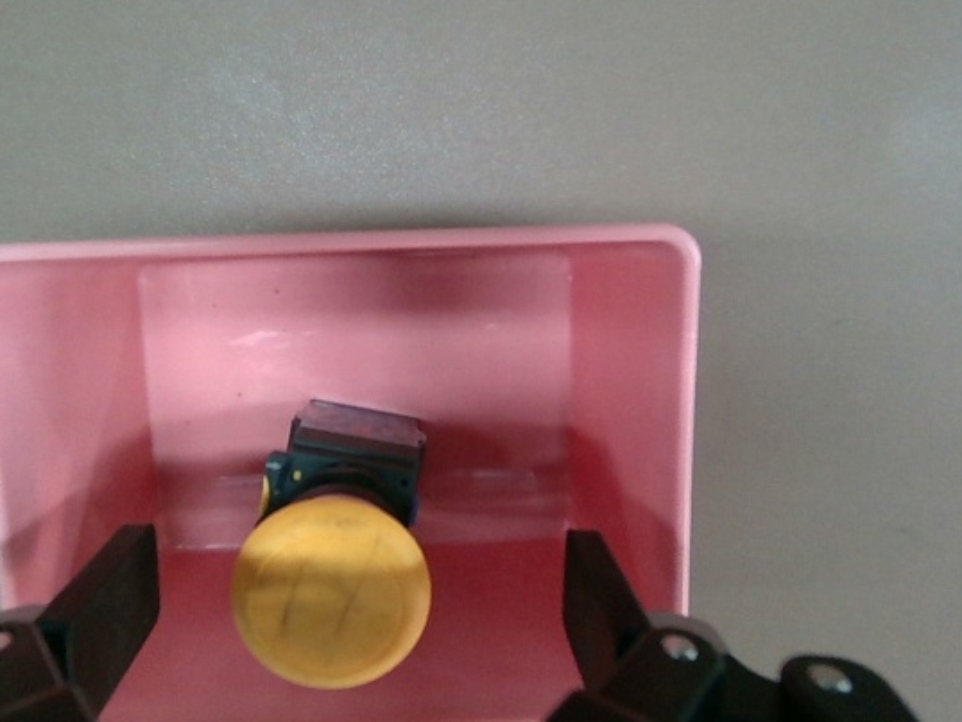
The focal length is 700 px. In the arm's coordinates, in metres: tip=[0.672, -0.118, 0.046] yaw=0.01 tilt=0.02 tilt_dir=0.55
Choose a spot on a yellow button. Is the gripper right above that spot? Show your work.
Yellow button: pixel (332, 593)
Spot straight below the gripper: (367, 547)
Offset right in the image: about -0.005 m
Offset up in the image: about 0.007 m (measured parallel to the ground, though from here the point appears below the landing spot)
Image right, in the arm's axes = (cos(yaw), sin(yaw)) = (cos(0.01), sin(0.01)) = (1.000, 0.010)
Image up, in the arm's axes = (-sin(yaw), cos(yaw)) = (-0.010, 1.000)
Move = offset right * image right + offset up * image up = -0.005 * (1.000, 0.010) + 0.007 * (-0.010, 1.000) = (-0.005, 0.007) m
New position = tip + move = (0.672, -0.118) + (-0.005, 0.007) = (0.667, -0.111) m
Distance to move = sqrt((-0.005)^2 + 0.007^2) = 0.009 m
Lined up (within 0.02 m)? 0.009 < 0.02, so yes
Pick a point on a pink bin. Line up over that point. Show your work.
Pink bin: pixel (624, 364)
Spot straight below the gripper: (367, 547)
Offset right in the image: about 0.063 m
Offset up in the image: about 0.040 m
Image right, in the arm's axes = (cos(yaw), sin(yaw)) = (cos(0.01), sin(0.01)) = (1.000, 0.010)
Image up, in the arm's axes = (-sin(yaw), cos(yaw)) = (-0.010, 1.000)
Move = offset right * image right + offset up * image up = 0.063 * (1.000, 0.010) + 0.040 * (-0.010, 1.000) = (0.063, 0.041) m
New position = tip + move = (0.672, -0.118) + (0.063, 0.041) = (0.735, -0.077) m
Distance to move = sqrt(0.063^2 + 0.041^2) = 0.075 m
Lined up before the move (within 0.02 m)? 0.075 >= 0.02, so no
